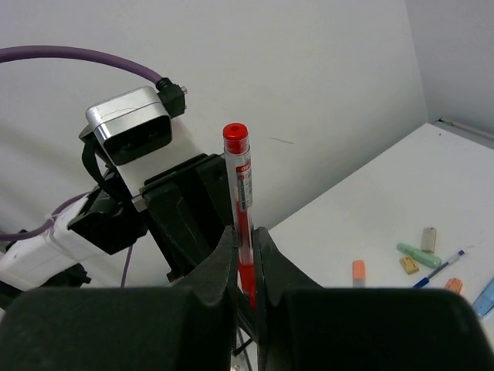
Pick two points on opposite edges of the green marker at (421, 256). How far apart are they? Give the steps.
Physical size ≈ 8.6 cm
Edge pixels: (397, 244), (439, 265)
Size in the image = √((439 - 397)² + (265 - 244)²) = 47 px
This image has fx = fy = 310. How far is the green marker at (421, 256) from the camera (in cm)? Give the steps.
Depth = focal length · physical size / size in the image = 310 · 8.6 / 47 = 56.7 cm
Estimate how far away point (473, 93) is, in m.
0.720
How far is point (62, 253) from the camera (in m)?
0.363
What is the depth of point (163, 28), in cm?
62.0
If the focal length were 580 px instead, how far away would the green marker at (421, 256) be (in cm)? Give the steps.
Depth = focal length · physical size / size in the image = 580 · 8.6 / 47 = 106.1 cm
